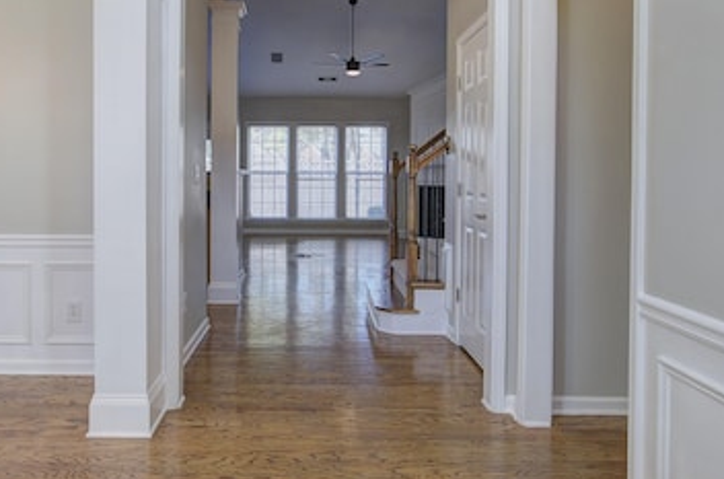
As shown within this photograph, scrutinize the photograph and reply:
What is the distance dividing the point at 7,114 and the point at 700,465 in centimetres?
356

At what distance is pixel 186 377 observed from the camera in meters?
3.62

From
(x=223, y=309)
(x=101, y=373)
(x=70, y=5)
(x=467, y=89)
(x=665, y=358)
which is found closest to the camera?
(x=665, y=358)

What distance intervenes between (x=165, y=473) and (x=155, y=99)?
1.60 meters

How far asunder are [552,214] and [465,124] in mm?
1407

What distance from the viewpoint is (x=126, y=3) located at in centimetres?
262

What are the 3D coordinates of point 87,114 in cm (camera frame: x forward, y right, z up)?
(344, -156, 71)

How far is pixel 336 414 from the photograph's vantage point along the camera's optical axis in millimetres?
3165

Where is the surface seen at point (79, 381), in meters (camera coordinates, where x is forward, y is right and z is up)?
(3.48, -1.58, -0.78)

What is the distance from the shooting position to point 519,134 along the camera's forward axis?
10.1 feet

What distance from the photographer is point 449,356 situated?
4.23m

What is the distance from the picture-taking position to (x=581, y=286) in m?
3.24

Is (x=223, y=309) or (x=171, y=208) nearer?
(x=171, y=208)

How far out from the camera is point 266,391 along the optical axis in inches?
135

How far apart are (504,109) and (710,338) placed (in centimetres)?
165

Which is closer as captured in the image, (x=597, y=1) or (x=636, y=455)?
(x=636, y=455)

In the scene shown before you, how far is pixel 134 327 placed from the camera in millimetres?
2774

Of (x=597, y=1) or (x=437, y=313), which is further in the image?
(x=437, y=313)

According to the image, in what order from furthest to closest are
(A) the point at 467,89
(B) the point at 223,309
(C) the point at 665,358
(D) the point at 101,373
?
(B) the point at 223,309 > (A) the point at 467,89 > (D) the point at 101,373 > (C) the point at 665,358

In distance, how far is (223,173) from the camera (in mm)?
5692

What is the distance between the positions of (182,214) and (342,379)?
52.5 inches

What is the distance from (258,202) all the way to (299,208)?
82 centimetres

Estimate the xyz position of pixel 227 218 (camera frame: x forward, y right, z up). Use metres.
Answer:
(5.73, -1.24, 0.20)
